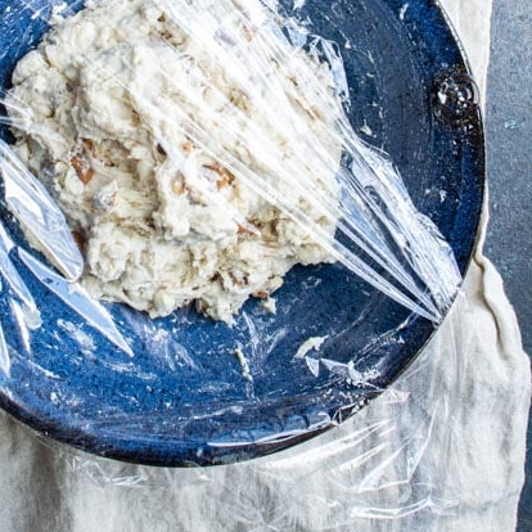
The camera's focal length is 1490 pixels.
Operator: Can you estimate how wide the dough actually is? (in centimetres)
Robot: 16.3 cm
